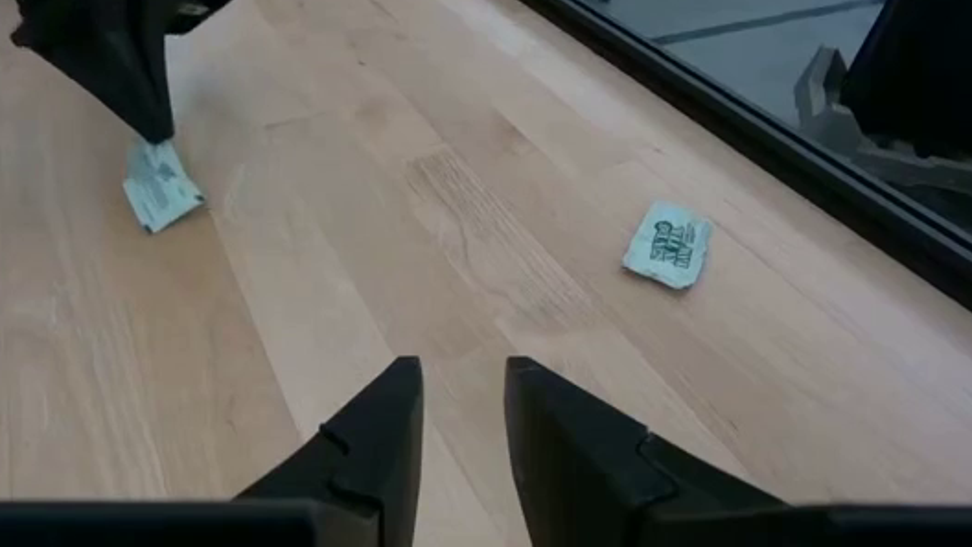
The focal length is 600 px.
Input: If this photo were flipped top-to-bottom, would the thin pale green packet near (667, 247) appear to the right or left of the green-and-white packet near (164, 194)?
A. left
B. right
Output: B.
Input: Does a push to the right in the image carry the thin pale green packet near (667, 247) away from or toward the green-and-white packet near (164, 194)?
A. toward
B. away from
Output: B.
